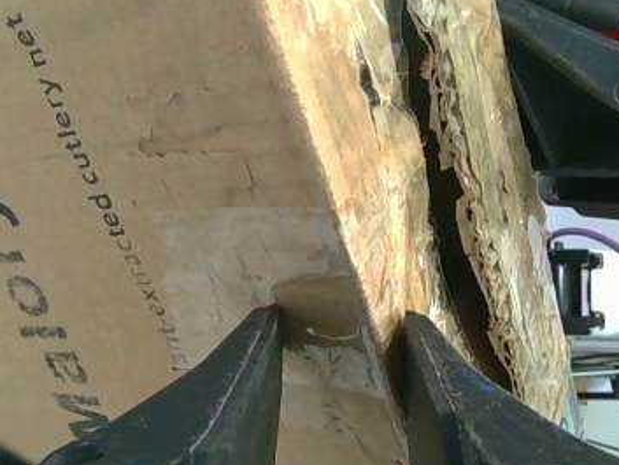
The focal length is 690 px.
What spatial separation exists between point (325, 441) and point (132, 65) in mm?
84

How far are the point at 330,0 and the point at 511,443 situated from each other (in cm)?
7.8

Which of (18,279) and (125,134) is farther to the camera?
(18,279)

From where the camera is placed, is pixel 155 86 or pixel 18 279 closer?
pixel 155 86

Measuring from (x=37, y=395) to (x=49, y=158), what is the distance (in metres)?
0.09

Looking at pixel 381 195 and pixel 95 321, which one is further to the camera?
pixel 95 321

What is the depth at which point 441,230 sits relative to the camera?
0.15m

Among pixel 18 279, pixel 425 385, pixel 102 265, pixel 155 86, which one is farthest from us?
pixel 18 279

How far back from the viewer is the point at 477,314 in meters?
0.17

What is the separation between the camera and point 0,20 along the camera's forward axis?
131 millimetres

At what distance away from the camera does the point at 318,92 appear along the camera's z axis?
11.4cm

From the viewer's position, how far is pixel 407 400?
0.09 metres

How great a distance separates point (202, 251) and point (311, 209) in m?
0.03

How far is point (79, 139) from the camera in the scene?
13.7 centimetres

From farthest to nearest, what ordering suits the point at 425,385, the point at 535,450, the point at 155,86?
the point at 155,86, the point at 425,385, the point at 535,450

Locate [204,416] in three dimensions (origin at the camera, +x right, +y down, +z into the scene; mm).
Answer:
(-13, 23, 87)

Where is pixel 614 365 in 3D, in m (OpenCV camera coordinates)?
(0.393, 0.172, 0.860)

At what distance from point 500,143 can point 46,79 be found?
105mm

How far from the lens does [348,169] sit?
0.12m

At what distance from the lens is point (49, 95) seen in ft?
0.44

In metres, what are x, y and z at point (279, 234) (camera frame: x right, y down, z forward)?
(-0.005, 0.000, 0.125)

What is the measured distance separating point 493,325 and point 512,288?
0.01 m

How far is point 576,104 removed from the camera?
0.664 feet
